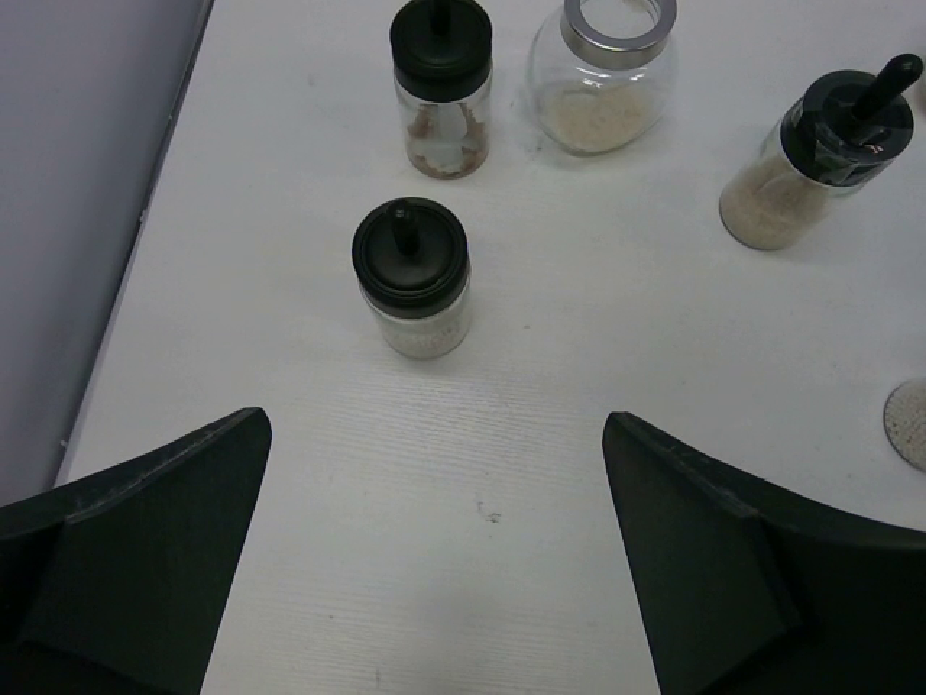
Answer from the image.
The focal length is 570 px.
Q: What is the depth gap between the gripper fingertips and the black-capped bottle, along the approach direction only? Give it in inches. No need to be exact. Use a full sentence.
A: Depth-wise, along the approach, the black-capped bottle lies in front of the fingers by 5 inches.
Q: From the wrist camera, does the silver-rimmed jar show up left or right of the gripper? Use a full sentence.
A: With respect to the fingers, the silver-rimmed jar is located on the right.
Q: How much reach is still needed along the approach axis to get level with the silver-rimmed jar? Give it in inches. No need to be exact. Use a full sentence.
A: Ignoring sideways offset, the silver-rimmed jar is ahead of the fingertips along the gripper's pointing direction by 11 inches.
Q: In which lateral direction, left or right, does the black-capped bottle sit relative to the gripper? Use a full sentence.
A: Relative to my fingers, the black-capped bottle is on my left.
